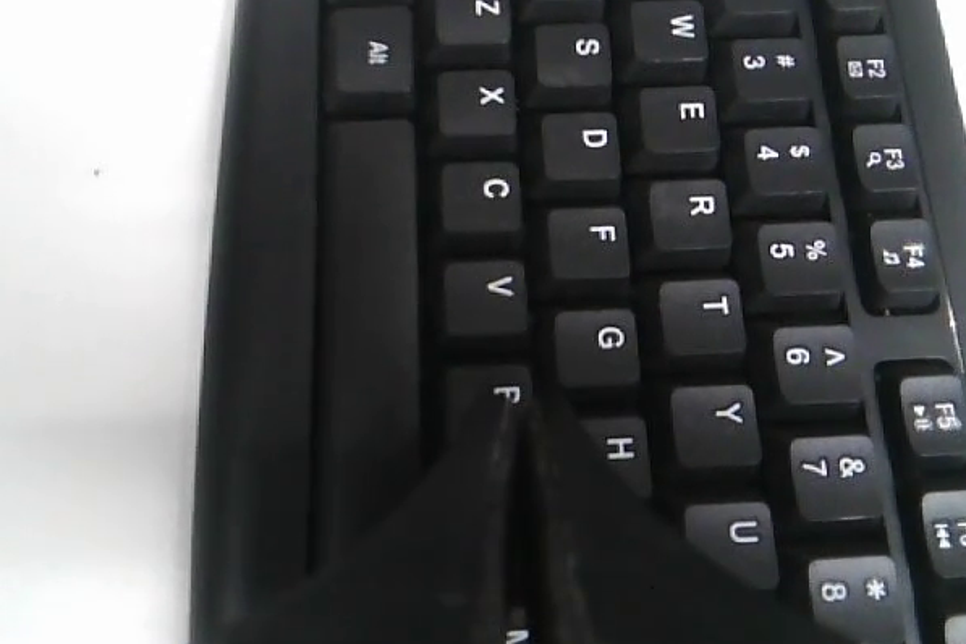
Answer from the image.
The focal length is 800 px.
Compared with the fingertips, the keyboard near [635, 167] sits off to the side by 0.02 m to the right.
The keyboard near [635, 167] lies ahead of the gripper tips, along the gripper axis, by 0.05 m.
